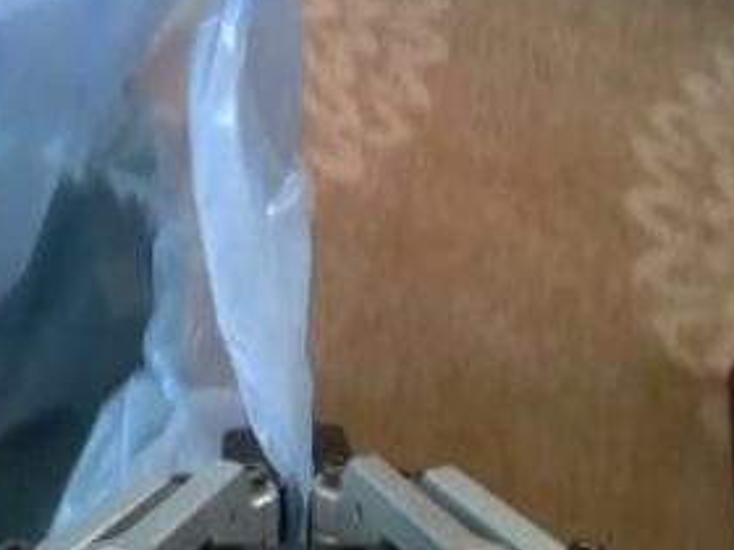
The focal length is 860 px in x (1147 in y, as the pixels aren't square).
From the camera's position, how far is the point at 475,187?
2.208 ft

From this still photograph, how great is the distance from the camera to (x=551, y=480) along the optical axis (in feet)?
1.884

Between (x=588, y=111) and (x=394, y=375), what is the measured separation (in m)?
0.271

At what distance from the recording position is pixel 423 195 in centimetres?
65.8

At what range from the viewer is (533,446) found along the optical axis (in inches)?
22.89

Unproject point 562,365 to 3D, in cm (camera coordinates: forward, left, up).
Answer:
(61.4, -12.9, -4.4)

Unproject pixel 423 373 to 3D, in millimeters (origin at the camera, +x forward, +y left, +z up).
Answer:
(588, -35, -48)

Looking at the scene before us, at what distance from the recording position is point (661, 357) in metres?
0.636

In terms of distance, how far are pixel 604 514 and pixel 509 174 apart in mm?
208

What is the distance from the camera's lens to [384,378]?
1.898ft

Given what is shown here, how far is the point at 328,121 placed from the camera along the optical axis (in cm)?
67.2

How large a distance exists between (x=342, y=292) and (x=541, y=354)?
13.9cm

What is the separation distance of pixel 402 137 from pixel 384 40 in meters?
0.083

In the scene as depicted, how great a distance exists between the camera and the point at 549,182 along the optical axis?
691mm

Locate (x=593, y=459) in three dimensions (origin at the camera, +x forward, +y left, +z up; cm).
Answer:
(58.8, -14.1, -8.7)

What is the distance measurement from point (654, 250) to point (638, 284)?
0.032m

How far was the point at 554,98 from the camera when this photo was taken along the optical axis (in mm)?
736
